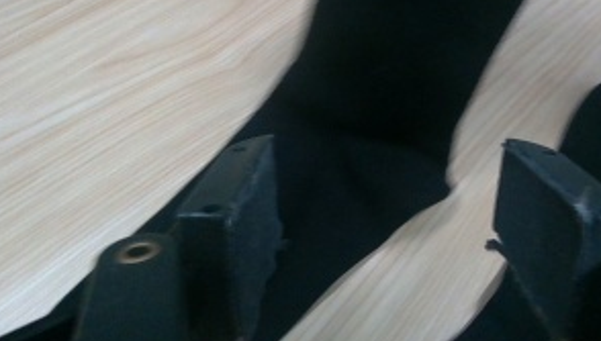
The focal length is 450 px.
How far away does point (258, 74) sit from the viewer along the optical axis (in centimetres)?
23.0

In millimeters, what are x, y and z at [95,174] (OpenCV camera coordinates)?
(-86, 2, 198)

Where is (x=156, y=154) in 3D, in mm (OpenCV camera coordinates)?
(-63, -7, 204)

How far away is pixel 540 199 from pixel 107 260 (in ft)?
0.25

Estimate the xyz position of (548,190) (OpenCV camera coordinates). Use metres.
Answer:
(0.046, 0.004, 0.077)

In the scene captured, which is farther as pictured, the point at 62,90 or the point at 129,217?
the point at 62,90

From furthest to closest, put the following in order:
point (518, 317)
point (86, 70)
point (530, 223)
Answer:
point (86, 70) → point (518, 317) → point (530, 223)

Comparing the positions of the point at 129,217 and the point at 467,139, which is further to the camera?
the point at 467,139

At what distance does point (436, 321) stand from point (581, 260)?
10.4cm

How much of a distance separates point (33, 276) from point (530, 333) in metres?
0.18

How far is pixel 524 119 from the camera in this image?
0.21 m

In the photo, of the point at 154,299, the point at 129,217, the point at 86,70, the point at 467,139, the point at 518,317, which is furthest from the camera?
the point at 86,70

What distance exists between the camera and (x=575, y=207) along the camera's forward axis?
6.9cm

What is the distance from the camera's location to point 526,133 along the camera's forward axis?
0.687 feet

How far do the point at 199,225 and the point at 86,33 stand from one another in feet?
0.70

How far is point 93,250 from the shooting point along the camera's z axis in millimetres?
180

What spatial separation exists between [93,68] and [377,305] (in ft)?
0.59

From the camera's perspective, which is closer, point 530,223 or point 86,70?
point 530,223

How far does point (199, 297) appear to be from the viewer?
76 millimetres

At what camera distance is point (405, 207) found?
18.7 cm

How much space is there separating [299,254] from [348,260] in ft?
0.06

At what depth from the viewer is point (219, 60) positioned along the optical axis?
9.26 inches

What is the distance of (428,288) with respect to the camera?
6.66 inches
